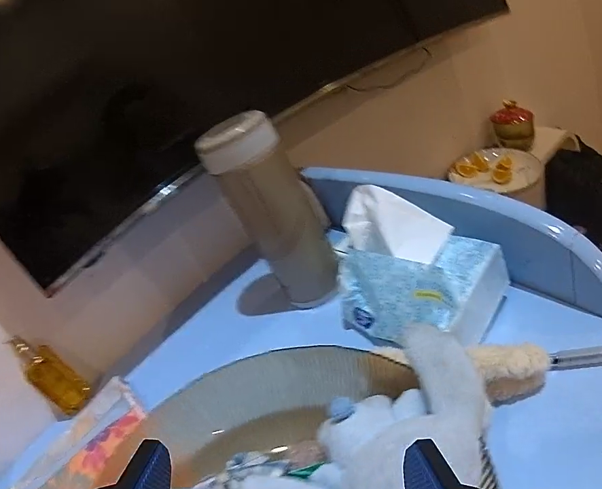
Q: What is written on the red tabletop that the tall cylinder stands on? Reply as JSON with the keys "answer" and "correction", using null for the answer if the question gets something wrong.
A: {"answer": null, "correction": "The tabletop is light blue, not red."}
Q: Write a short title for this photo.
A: Cluttered tabletop below a wall-mounted screen
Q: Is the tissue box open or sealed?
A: It is open, with a white tissue sticking out of the top.
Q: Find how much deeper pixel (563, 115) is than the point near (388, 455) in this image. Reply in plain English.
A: That's about 41.8 in.
